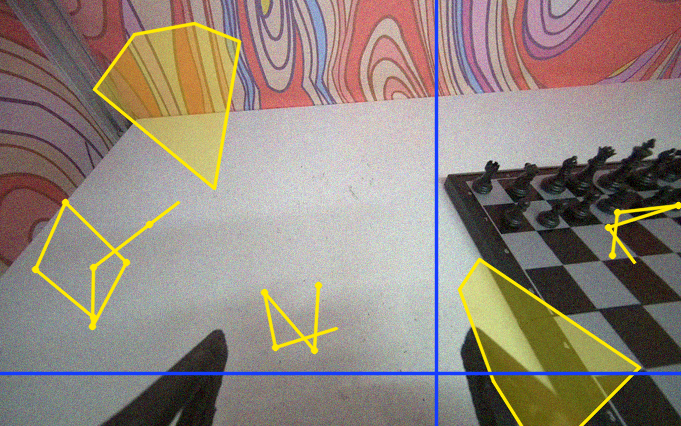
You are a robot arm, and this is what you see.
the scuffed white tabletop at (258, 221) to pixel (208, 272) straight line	61 mm.
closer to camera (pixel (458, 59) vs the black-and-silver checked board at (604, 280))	The black-and-silver checked board at (604, 280).
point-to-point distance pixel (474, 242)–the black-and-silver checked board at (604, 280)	86 mm.
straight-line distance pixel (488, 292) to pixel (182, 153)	375 mm.
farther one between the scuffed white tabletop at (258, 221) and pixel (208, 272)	The scuffed white tabletop at (258, 221).
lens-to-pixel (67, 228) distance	235 mm.
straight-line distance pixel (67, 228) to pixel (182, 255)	133 mm.
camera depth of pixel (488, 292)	185 mm.
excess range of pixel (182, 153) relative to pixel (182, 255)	103 mm.
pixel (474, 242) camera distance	216 mm.
